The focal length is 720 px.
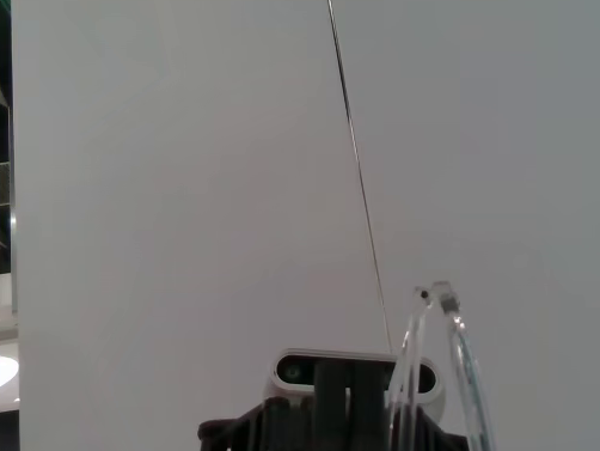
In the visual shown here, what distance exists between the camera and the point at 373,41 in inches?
33.32

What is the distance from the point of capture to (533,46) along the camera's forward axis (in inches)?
32.57

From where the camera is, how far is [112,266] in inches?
31.55

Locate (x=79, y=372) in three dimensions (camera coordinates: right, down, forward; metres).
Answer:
(-0.230, 0.154, 0.770)

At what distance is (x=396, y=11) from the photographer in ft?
2.799

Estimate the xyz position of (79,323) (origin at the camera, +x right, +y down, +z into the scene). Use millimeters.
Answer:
(-236, 105, 786)

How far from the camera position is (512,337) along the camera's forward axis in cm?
74.5

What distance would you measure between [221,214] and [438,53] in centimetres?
31.2

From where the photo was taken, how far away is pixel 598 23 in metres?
0.827

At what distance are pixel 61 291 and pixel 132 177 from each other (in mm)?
146

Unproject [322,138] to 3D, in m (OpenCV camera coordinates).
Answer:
(0.025, -0.100, 0.822)

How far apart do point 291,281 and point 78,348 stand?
23.5cm

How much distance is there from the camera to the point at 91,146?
2.771ft

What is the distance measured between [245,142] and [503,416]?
0.403 m

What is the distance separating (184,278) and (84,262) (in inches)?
4.48

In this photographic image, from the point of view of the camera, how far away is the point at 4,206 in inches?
99.04

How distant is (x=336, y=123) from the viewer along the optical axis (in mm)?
825

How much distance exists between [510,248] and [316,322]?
0.729 ft
